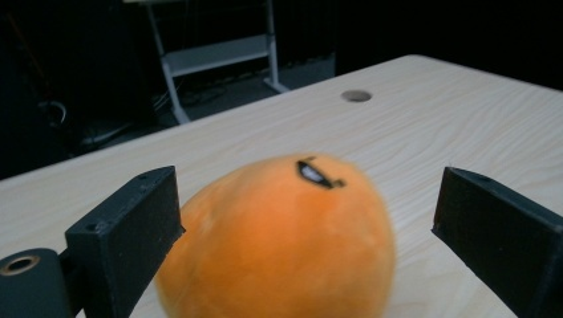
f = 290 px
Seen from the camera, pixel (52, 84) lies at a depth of 146.2cm.
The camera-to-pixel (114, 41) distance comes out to 136.8cm.
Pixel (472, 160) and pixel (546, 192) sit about 6.9cm from each other.
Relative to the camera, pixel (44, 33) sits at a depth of 136.5cm.
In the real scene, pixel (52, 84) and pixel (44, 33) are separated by 23.9cm, point to point.
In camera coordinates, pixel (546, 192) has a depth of 27.8cm.
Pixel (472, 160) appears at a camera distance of 32.4cm.
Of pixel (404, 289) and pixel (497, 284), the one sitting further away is pixel (404, 289).
